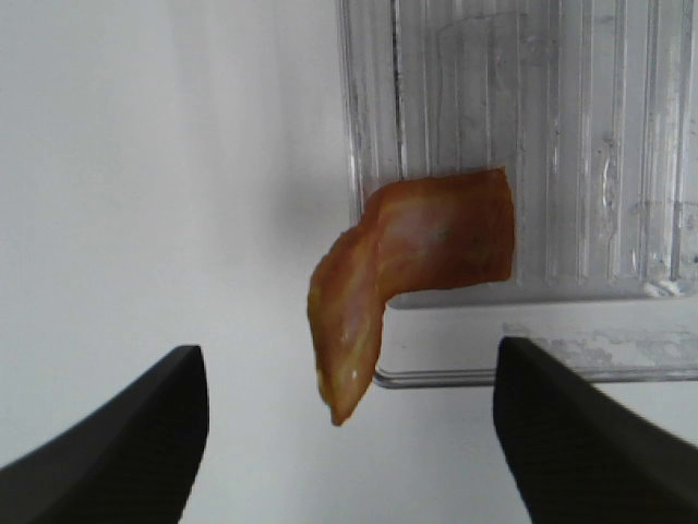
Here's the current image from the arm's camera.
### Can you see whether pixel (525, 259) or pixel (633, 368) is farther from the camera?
Pixel (525, 259)

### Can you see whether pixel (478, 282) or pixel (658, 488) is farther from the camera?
Pixel (478, 282)

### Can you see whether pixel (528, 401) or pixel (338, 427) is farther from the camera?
Pixel (338, 427)

